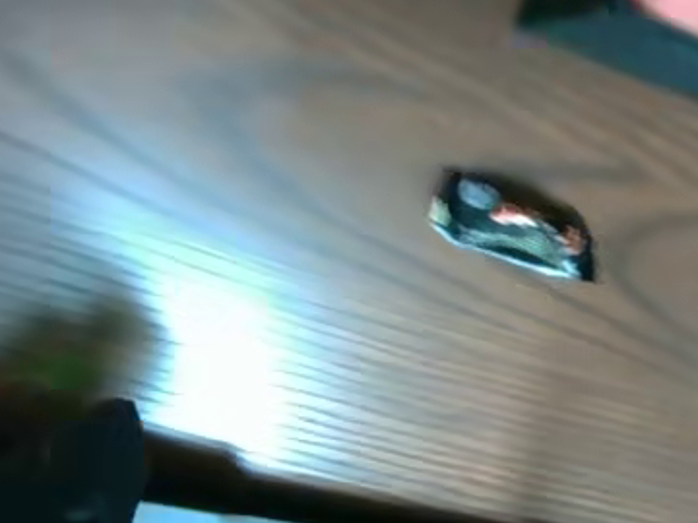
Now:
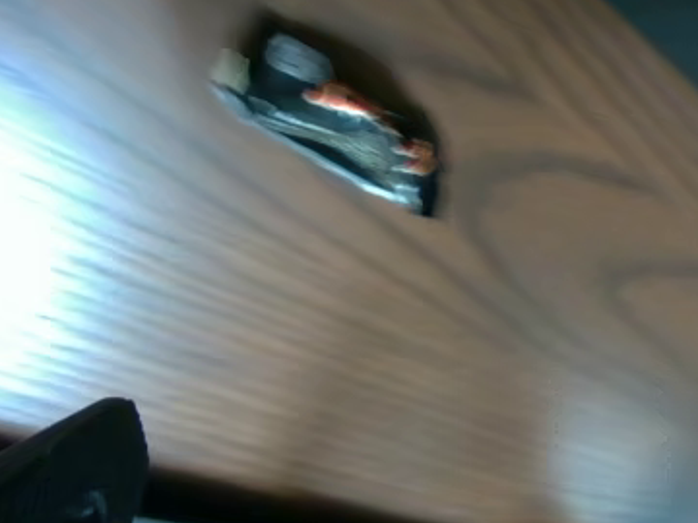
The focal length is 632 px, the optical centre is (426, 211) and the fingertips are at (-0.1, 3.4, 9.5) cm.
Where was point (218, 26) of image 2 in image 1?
[425, 184]
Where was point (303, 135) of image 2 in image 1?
[490, 242]
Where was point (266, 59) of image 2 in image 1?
[459, 197]
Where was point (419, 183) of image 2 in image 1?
[576, 259]
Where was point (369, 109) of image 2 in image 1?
[530, 215]
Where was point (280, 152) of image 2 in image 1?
[476, 257]
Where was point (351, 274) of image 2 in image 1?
[541, 336]
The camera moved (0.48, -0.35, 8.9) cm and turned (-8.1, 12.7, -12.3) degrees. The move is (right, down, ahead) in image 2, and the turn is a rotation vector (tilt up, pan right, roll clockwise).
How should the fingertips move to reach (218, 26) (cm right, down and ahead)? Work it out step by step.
Same point in image 1: (425, 184)
Lens distortion: small
With the camera's turn undone = (425, 184) rotated by (8.1, -12.7, 12.3) degrees = (298, 77)
Shift in x = 298 - 218 = 80 px
Pixels from centre = 298 - 426 = -128 px
Depth = (focal length * move right - pixels from centre * move ahead) / shift = (632 * 0.48 - (-128) * 8.9) / 80 = (303.36 - (-1139.2)) / 80 = 1442.56 / 80 = 18.0 cm
Right of the camera = (x - centre x) * depth / focal length = (218 - 426) * 18.0 / 632 = -5.9 cm
Down from the camera = (y - centre y) * depth / focal length = (26 - 211) * 18.0 / 632 = -5.3 cm
From the fingertips = (right, down, depth) - fingertips = (-5.9, -5.3, 18.0) - (-0.1, 3.4, 9.5) = (-5.8, -8.7, 8.5) cm
Between the fingers? no
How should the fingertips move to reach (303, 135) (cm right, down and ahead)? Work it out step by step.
Same point in image 1: (490, 242)
Lens distortion: small
With the camera's turn undone = (490, 242) rotated by (8.1, -12.7, 12.3) degrees = (352, 151)
Shift in x = 352 - 303 = 49 px
Pixels from centre = 352 - 426 = -74 px
Depth = (focal length * move right - pixels from centre * move ahead) / shift = (632 * 0.48 - (-74) * 8.9) / 49 = (303.36 - (-658.6)) / 49 = 961.96 / 49 = 19.6 cm
Right of the camera = (x - centre x) * depth / focal length = (303 - 426) * 19.6 / 632 = -3.8 cm
Down from the camera = (y - centre y) * depth / focal length = (135 - 211) * 19.6 / 632 = -2.4 cm
From the fingertips = (right, down, depth) - fingertips = (-3.8, -2.4, 19.6) - (-0.1, 3.4, 9.5) = (-3.7, -5.8, 10.1) cm
Between the fingers? no
